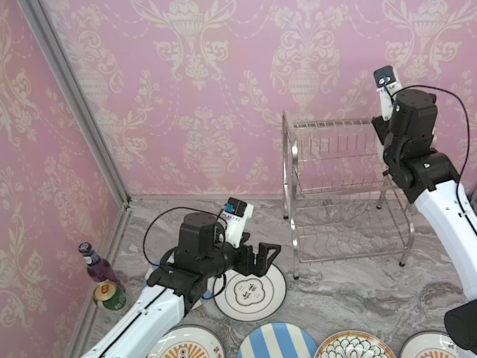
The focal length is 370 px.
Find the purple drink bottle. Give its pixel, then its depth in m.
(99, 269), 0.895 m
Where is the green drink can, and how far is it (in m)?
(112, 296), 0.881 m
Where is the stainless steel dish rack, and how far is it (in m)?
(333, 208), 1.208 m
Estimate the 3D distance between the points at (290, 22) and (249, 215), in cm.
47.1
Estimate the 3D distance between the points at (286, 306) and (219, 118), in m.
0.559
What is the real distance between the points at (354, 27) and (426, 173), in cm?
47.6
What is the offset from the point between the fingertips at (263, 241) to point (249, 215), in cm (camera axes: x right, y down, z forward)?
-2.5, -5.5, -8.9
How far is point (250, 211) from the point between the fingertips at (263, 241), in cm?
10.9
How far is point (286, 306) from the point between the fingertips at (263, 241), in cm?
24.6
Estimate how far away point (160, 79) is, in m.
0.950
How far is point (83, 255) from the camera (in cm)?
85.3
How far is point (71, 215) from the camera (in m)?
0.975
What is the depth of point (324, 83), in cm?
96.4
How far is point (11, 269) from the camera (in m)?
0.768
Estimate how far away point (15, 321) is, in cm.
77.4
